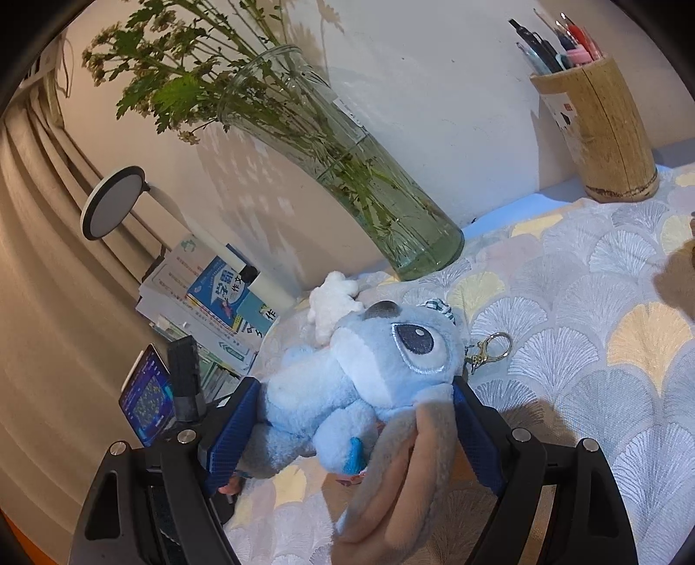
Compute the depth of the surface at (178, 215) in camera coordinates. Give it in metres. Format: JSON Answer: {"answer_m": 0.412}
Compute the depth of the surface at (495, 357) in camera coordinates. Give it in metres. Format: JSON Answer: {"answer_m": 0.151}
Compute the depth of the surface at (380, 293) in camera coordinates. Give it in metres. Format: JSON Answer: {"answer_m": 0.301}
